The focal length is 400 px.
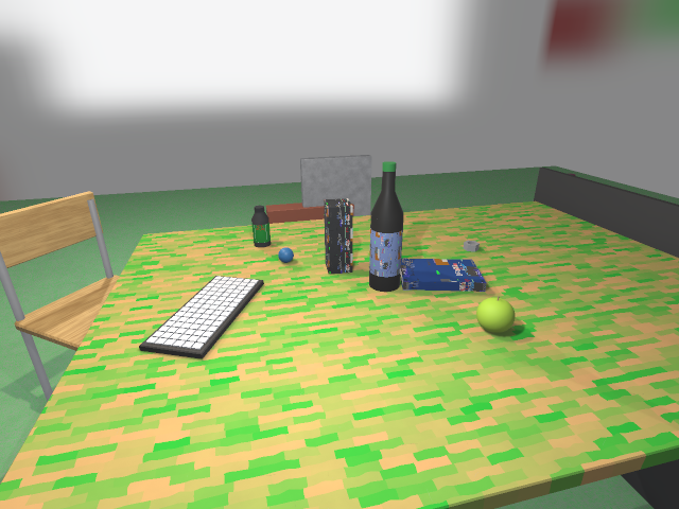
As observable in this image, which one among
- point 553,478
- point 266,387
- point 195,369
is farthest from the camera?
point 195,369

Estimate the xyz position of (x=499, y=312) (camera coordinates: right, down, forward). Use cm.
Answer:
(30.7, 11.1, 77.4)

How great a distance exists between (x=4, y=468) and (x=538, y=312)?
184.6cm

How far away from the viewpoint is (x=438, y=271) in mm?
1012

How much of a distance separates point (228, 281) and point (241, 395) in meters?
0.387

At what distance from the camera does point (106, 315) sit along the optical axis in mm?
880

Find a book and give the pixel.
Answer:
(441, 275)

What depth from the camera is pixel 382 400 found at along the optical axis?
2.103 ft

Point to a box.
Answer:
(338, 235)

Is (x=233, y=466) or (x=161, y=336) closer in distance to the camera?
(x=233, y=466)

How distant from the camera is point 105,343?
78.7 cm

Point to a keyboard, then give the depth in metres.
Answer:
(203,318), 0.835 metres

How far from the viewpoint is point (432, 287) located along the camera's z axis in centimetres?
97.0

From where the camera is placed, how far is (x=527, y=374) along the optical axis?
0.693m

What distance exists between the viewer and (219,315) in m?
0.847

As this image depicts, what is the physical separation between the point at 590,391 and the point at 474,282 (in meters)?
0.353

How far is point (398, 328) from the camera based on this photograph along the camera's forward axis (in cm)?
82.7

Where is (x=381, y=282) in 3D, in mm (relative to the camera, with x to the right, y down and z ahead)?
(100, 67, 960)

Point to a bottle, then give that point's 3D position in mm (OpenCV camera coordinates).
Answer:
(386,234), at (107, -44, 910)

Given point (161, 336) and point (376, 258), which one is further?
point (376, 258)

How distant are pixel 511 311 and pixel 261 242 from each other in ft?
2.420
